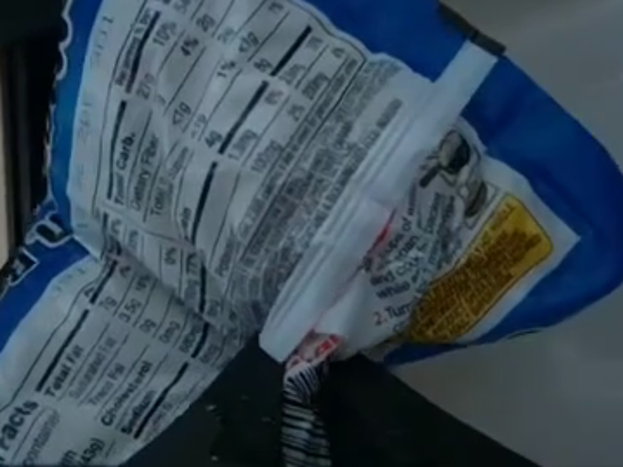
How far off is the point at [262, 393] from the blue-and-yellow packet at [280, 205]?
It comes to 39 mm.
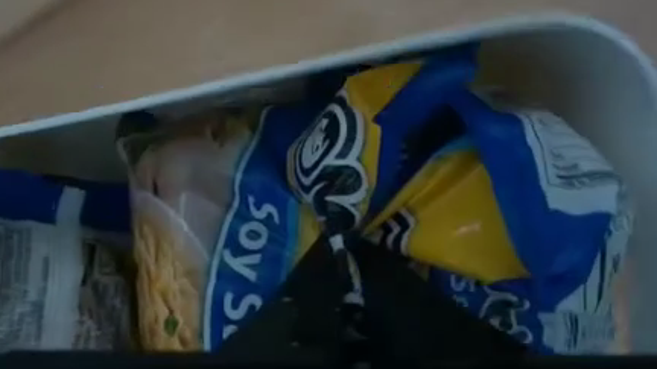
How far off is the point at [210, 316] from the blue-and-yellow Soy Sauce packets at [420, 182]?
It comes to 57 mm.
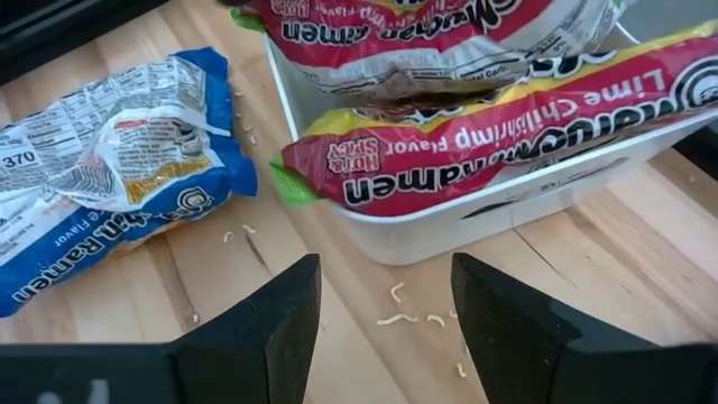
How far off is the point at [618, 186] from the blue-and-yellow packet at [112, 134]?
It comes to 252 mm.
